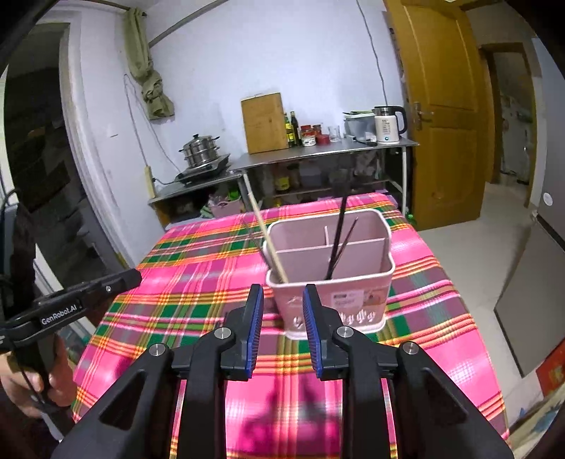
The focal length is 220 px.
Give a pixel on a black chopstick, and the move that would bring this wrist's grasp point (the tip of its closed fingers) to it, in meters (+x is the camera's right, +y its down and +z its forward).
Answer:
(337,240), offset (0.053, -0.033, 0.077)

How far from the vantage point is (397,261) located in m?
0.37

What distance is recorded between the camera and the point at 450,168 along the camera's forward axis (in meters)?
1.19

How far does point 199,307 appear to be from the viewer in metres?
0.38

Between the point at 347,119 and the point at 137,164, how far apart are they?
1.52m

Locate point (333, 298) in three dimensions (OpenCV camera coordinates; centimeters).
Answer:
(6.0, 7.1, 24.0)

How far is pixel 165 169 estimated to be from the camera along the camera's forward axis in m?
1.55

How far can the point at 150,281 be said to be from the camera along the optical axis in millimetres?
483

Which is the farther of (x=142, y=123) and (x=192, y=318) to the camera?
(x=142, y=123)

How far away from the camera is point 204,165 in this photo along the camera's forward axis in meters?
1.33

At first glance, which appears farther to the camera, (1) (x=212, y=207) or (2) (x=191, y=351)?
(1) (x=212, y=207)

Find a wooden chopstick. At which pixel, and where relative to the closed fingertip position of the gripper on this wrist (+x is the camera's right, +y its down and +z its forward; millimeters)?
(268, 240), offset (-16, -33, 133)

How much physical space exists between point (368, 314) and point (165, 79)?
2.06 metres

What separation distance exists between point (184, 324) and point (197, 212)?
1286 mm

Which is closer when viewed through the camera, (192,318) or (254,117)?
(192,318)

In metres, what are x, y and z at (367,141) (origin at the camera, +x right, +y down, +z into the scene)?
(0.563, -0.627, 1.239)

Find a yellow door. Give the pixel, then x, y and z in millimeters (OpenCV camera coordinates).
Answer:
(445,124), at (1136, -784, 1026)

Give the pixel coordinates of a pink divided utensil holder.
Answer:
(339, 304)

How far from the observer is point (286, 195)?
1634mm

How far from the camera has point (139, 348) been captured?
0.31m

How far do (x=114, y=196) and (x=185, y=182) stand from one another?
50.5 cm
